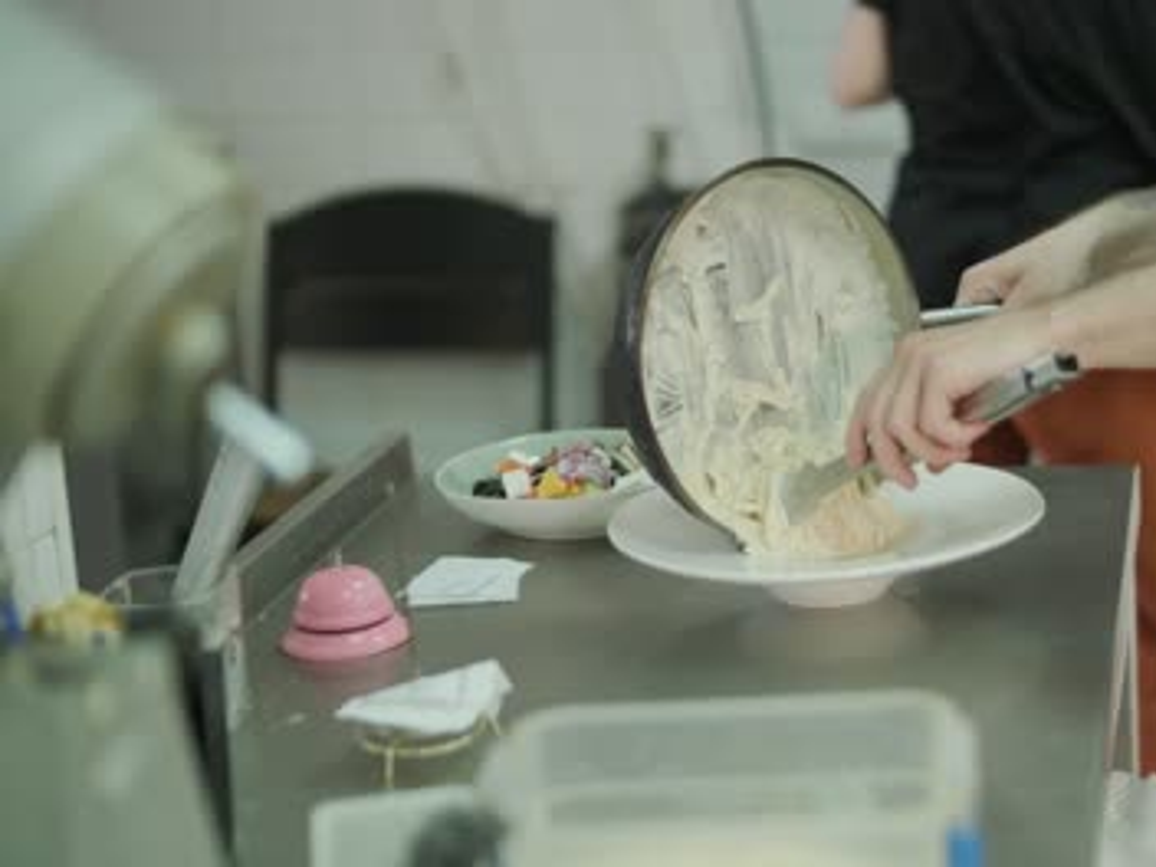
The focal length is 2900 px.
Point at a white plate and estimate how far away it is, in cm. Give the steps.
Location: (829, 582)
Edges: (615, 546), (1042, 513)
Size in pixels = sqrt((1042 - 615)^2 + (546 - 513)^2) = 428 px
Real size ≈ 31.2 cm
Distance from the camera = focal length * real size / size in pixels = 2900 * 31.2 / 428 = 211.4 cm
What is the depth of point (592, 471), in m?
2.299
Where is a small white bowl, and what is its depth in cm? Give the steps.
Location: (536, 510)
Edges: (435, 484), (648, 487)
Size in pixels = sqrt((648 - 435)^2 + (487 - 484)^2) = 213 px
Real size ≈ 16.6 cm
Distance from the camera = focal length * real size / size in pixels = 2900 * 16.6 / 213 = 226.0 cm
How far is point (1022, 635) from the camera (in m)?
2.015
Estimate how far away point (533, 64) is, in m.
3.913
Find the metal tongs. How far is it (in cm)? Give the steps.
Location: (970, 408)
Edges: (779, 500), (1062, 353)
Size in pixels = sqrt((1062 - 779)^2 + (500 - 353)^2) = 319 px
Real size ≈ 20.7 cm
Distance from the camera = focal length * real size / size in pixels = 2900 * 20.7 / 319 = 188.2 cm
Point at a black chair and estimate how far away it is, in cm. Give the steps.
Location: (415, 280)
Edges: (267, 274), (553, 287)
Size in pixels = sqrt((553 - 267)^2 + (287 - 274)^2) = 286 px
Real size ≈ 38.6 cm
Distance from the camera = focal length * real size / size in pixels = 2900 * 38.6 / 286 = 391.4 cm
